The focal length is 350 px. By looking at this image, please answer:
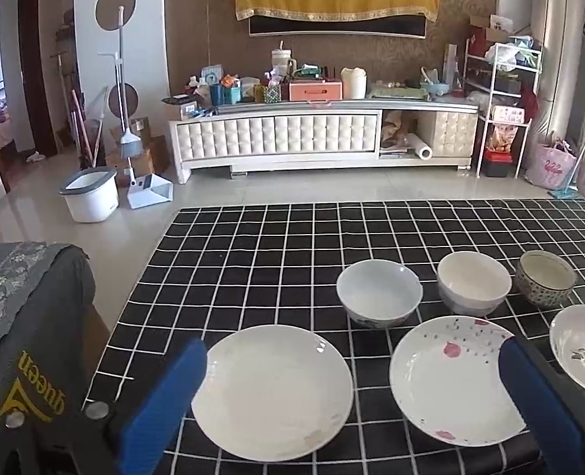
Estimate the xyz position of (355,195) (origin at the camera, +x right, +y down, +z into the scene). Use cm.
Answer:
(30.9, -20.7, 167.1)

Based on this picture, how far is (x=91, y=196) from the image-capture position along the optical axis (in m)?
1.497

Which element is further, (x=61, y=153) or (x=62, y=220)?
(x=61, y=153)

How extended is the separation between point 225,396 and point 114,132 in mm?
1869

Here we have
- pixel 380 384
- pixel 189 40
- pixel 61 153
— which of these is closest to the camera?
pixel 380 384

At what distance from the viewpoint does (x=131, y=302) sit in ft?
1.673

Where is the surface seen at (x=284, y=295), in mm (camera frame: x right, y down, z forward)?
(-14, 87, 512)

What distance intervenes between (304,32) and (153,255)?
1.658 metres

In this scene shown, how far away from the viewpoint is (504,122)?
1.606m

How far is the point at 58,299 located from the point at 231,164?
1.378 metres

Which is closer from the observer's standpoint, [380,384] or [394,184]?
[380,384]

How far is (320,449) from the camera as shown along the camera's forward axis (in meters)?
0.307

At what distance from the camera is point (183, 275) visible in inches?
22.14

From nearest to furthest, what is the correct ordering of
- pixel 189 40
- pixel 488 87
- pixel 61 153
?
1. pixel 488 87
2. pixel 189 40
3. pixel 61 153

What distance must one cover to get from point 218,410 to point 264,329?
119 mm

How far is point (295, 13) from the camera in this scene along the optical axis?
1619 mm

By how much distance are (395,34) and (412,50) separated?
171 millimetres

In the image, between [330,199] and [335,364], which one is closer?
[335,364]

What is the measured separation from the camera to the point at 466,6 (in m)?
1.576

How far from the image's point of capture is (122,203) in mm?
1771

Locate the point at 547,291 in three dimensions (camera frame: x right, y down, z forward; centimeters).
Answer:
(36.0, 8.0, 38.9)

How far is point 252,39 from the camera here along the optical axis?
5.847 feet

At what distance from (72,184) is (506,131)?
244.5cm
